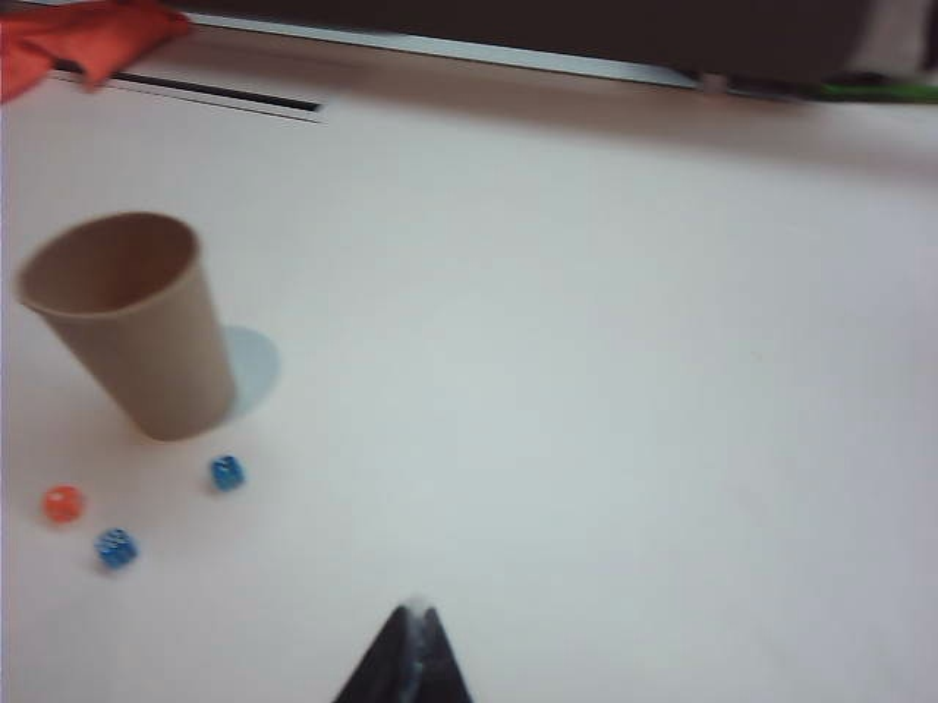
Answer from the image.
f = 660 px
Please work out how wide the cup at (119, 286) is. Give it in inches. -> 2.7 inches.
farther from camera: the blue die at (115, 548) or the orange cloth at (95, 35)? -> The orange cloth.
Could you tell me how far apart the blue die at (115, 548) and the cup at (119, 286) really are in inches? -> 5.0 inches.
